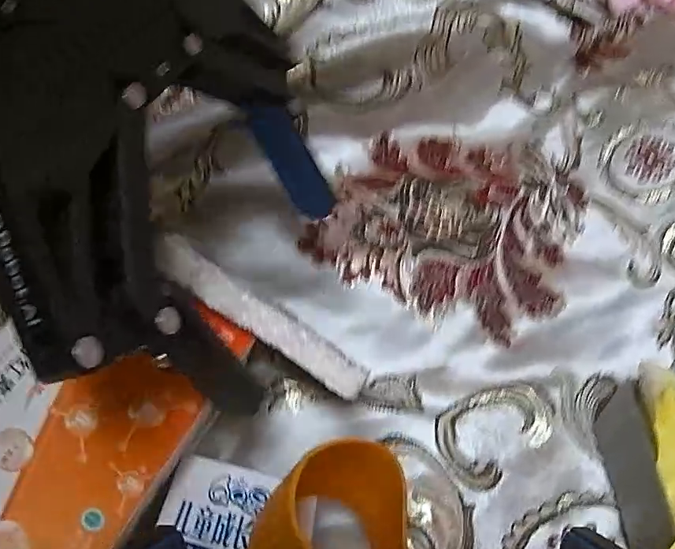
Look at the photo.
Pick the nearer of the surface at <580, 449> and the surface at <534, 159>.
surface at <580, 449>

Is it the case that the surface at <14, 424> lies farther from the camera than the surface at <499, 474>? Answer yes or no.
No.

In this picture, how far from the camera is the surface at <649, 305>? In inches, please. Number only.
12.9

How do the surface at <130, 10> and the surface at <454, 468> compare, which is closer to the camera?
surface at <130, 10>

